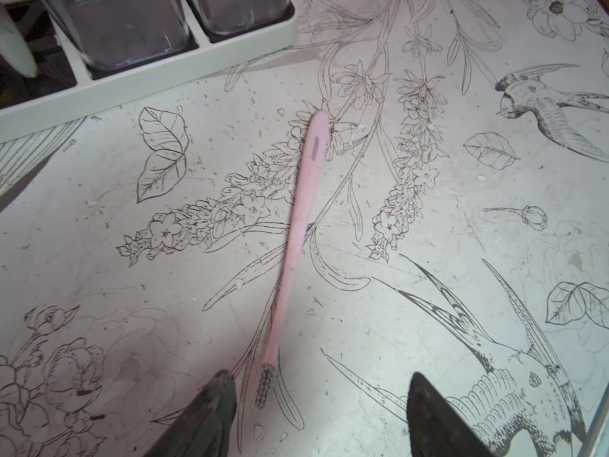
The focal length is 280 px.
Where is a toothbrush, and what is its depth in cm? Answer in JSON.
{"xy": [316, 138], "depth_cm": 19.7}
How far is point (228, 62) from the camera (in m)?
0.204
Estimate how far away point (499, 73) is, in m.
0.255
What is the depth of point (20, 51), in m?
0.159
